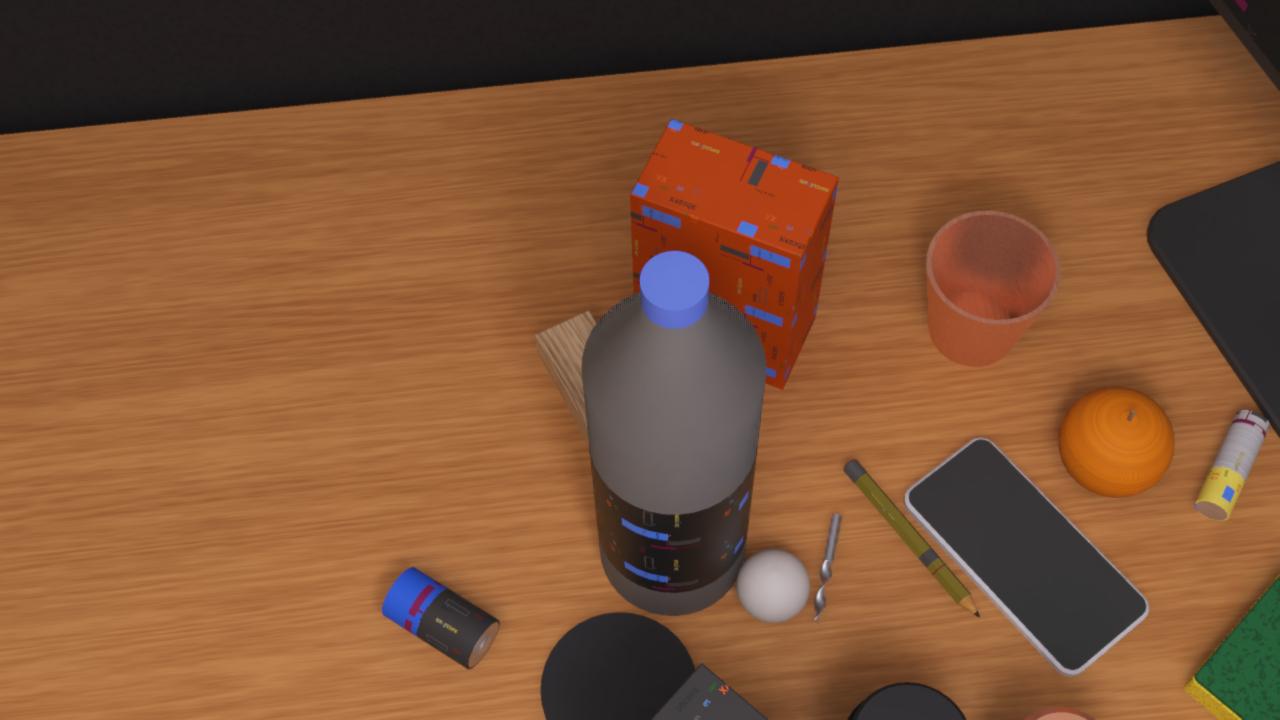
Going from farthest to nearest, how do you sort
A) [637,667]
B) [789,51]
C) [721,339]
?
[789,51] → [637,667] → [721,339]

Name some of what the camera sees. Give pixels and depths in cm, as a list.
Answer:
- bottle (673, 437): 72.9 cm

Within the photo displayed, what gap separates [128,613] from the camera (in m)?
0.944

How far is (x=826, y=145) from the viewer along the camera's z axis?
109.7 centimetres

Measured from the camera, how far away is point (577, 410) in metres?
0.975

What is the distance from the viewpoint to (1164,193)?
1.074m

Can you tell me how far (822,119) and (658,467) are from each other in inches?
17.08

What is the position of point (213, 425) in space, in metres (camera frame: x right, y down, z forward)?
(-0.269, 0.041, 1.002)

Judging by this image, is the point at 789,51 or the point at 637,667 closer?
the point at 637,667

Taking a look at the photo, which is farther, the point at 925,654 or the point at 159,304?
the point at 159,304

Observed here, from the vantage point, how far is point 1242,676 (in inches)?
34.96

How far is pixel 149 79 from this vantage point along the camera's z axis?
1105 mm

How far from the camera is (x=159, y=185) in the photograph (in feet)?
3.574

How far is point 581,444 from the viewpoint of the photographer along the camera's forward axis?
99.2 cm

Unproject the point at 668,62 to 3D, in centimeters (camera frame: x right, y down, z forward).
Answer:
(2.1, -21.6, 115.2)

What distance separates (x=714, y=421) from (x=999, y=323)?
0.281 meters

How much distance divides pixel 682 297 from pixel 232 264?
47.8 cm

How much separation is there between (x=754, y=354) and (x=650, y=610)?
249 mm
